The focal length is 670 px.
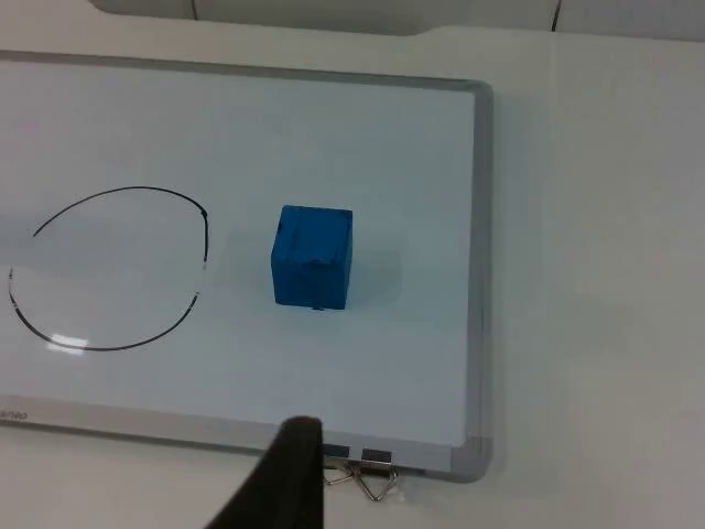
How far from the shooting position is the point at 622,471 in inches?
15.39

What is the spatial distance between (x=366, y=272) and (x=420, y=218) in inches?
2.72

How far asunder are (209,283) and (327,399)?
0.128 meters

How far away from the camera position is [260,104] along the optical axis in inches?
24.09

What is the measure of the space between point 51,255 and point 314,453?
455 mm

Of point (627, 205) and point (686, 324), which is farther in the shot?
point (627, 205)

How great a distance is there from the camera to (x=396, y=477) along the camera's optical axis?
389 millimetres

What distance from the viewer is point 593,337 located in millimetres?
449

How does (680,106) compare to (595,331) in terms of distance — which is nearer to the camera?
(595,331)

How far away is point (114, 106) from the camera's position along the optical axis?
61.5 centimetres

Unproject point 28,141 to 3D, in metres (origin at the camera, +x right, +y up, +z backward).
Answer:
(-0.279, 0.123, -0.585)

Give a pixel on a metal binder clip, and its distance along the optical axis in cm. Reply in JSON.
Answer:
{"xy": [369, 477], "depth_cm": 39.0}

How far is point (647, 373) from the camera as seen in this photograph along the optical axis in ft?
1.415

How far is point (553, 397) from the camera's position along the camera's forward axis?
0.422 metres

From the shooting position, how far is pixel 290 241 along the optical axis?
433 millimetres

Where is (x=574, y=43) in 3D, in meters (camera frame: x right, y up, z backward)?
(0.221, 0.238, -0.672)

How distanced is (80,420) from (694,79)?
0.595m
